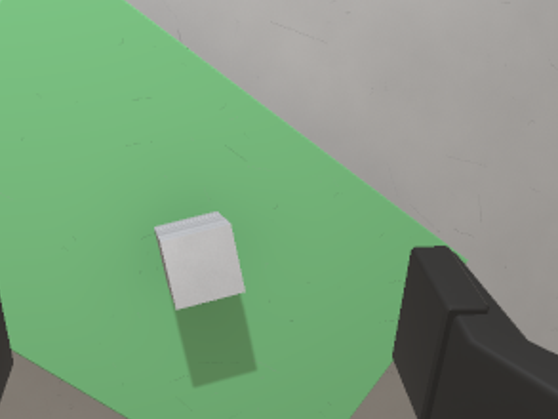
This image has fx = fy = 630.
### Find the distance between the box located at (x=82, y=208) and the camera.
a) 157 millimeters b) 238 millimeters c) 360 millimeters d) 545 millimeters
b) 238 millimeters

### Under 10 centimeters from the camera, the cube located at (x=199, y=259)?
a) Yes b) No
b) No

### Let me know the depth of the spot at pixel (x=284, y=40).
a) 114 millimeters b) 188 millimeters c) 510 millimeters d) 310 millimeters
d) 310 millimeters

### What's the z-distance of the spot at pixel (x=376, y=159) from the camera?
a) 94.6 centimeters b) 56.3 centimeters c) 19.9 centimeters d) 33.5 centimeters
d) 33.5 centimeters

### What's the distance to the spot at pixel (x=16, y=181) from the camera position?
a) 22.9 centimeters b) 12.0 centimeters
a) 22.9 centimeters

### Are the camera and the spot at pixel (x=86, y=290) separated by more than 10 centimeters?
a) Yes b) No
a) Yes

